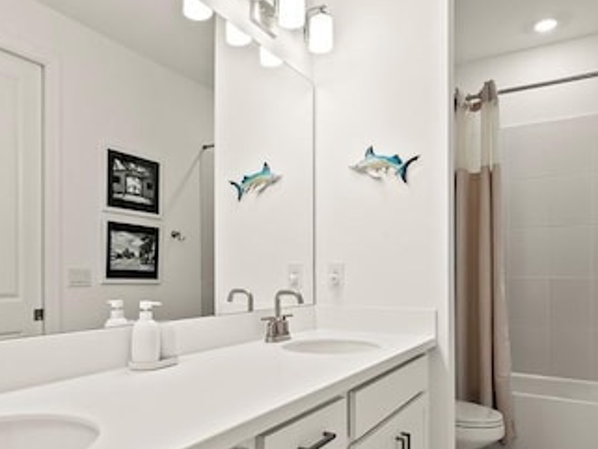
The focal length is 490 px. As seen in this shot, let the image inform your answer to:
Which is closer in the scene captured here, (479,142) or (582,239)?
(479,142)

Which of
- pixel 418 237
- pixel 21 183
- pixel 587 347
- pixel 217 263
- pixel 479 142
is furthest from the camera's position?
pixel 587 347

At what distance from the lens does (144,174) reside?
1.35 metres

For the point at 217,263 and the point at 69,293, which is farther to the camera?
the point at 217,263

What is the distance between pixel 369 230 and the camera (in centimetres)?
207

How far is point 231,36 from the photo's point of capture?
1778 millimetres

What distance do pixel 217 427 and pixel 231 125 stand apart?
124 cm

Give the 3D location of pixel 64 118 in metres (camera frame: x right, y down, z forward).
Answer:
(-0.55, -0.24, 1.12)

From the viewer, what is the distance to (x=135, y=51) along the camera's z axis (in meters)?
1.36

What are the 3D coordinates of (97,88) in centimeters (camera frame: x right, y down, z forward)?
(-51, -34, 122)

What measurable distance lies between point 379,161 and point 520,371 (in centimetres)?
208

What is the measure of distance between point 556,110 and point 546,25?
53 centimetres

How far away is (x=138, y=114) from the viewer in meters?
1.34

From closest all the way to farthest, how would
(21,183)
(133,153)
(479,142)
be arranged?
(21,183) < (133,153) < (479,142)

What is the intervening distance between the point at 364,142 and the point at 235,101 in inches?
23.9

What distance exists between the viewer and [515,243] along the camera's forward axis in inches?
134

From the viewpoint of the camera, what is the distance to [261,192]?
191 centimetres

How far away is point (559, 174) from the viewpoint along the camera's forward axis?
3.35m

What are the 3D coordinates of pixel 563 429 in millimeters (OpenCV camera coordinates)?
(1354, 1071, 2579)

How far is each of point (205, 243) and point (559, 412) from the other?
215 centimetres

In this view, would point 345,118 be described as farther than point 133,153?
Yes

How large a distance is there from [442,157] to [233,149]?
80cm

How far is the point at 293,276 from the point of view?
6.76ft
